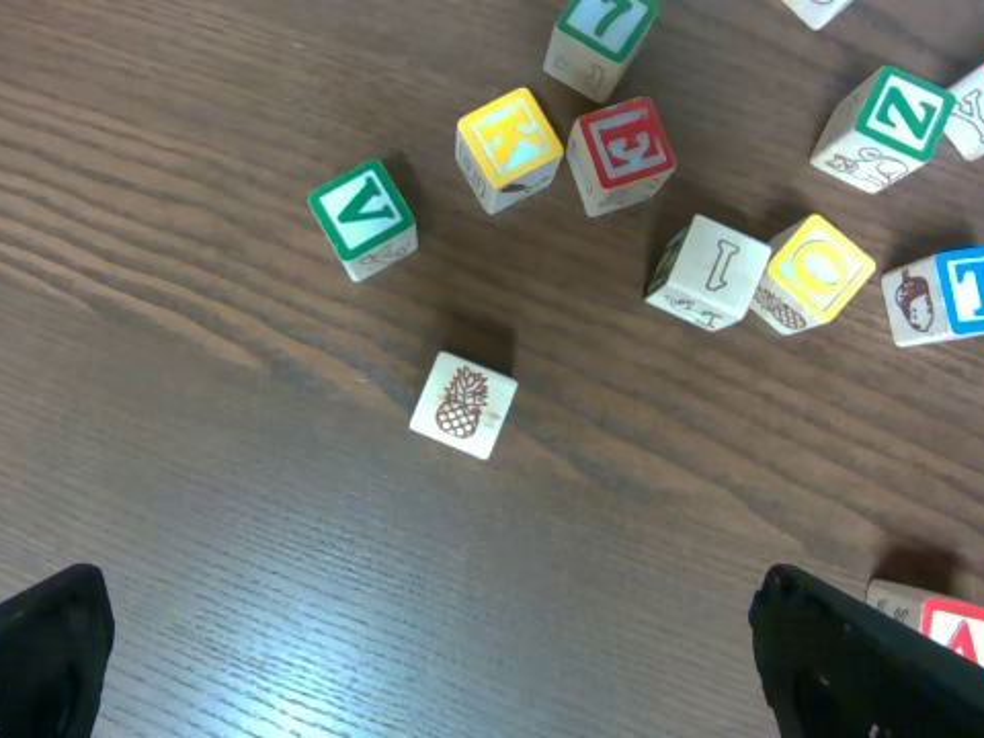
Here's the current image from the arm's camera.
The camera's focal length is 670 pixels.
How do I reposition the tool tip sideways and up or down so it's aimed at the block at 509,144? Round it. Answer: right: 3 cm; up: 4 cm
Where along the depth axis is the yellow cube at 818,273, counting from the camera? Round it. Answer: approx. 24 cm
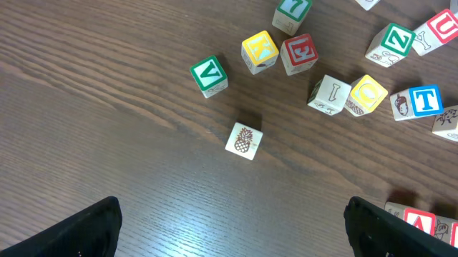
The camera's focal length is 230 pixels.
How do I reposition the tool tip sideways and up or down so it's aimed at the yellow cube at 368,93? Round it. Answer: right: 14 cm; up: 0 cm
Where along the depth axis is the yellow cube at 368,93, counting from the camera? Round it. Answer: approx. 24 cm
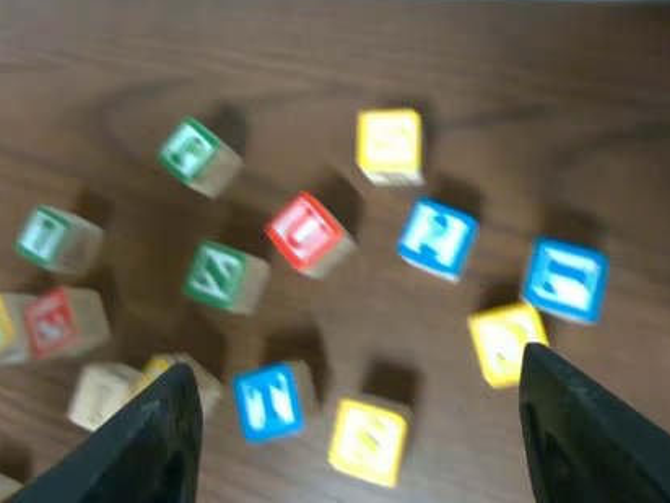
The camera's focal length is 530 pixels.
Where along the depth axis is the yellow cube at 506,326, counting from the camera? Round it. Answer: approx. 23 cm
